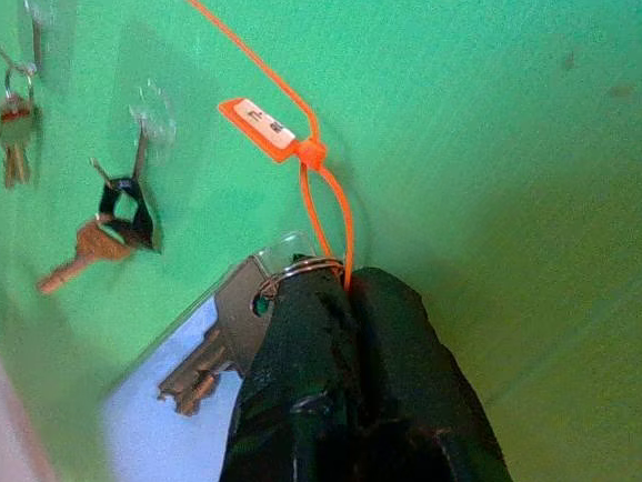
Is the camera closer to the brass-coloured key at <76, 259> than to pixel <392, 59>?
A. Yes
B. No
B

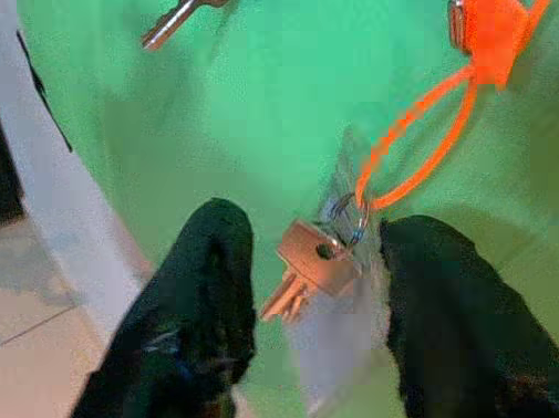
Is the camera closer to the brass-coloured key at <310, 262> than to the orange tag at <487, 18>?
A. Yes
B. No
B

